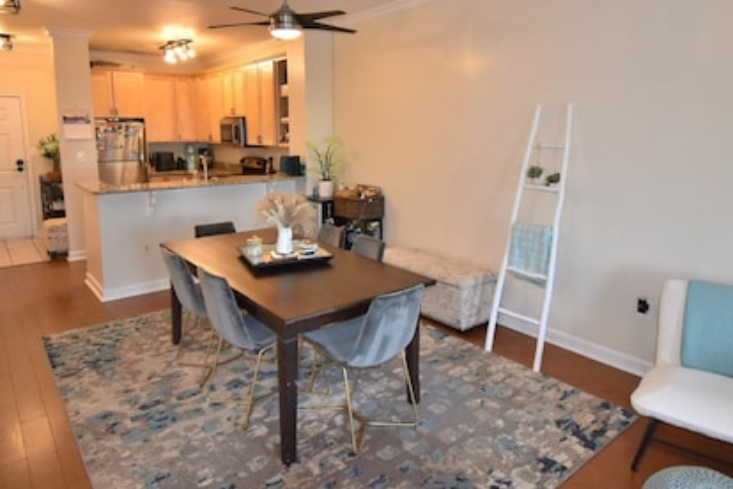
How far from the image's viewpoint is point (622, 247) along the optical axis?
317cm

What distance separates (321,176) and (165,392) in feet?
9.50

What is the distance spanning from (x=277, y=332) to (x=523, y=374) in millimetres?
1738

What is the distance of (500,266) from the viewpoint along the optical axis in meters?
3.96

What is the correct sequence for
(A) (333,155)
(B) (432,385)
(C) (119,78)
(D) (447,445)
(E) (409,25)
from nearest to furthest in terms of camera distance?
(D) (447,445), (B) (432,385), (E) (409,25), (A) (333,155), (C) (119,78)

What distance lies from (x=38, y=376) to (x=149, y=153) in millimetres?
5288

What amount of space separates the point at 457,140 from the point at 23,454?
3402 mm

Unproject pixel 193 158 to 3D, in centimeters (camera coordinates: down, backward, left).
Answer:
(-144, -812, 284)

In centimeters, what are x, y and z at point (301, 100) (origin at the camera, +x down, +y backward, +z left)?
(-155, -519, 69)

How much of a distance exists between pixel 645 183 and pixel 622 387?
1.25m

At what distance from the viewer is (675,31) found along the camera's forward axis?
2.69 meters

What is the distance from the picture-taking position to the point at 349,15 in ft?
15.5

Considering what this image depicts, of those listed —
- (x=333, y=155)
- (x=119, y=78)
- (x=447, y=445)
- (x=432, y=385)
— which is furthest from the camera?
(x=119, y=78)

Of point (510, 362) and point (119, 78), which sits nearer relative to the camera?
point (510, 362)

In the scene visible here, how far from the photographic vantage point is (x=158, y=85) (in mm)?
7329

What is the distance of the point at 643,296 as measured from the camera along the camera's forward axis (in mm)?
3121

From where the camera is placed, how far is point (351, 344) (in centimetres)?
264

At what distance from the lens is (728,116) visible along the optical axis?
2.59 m

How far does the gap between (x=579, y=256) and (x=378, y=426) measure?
178 centimetres

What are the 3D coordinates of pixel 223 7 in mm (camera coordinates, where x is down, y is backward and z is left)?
(-2163, -4358, 1301)

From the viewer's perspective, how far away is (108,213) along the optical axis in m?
4.44

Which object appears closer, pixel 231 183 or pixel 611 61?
pixel 611 61

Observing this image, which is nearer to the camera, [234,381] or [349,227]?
[234,381]
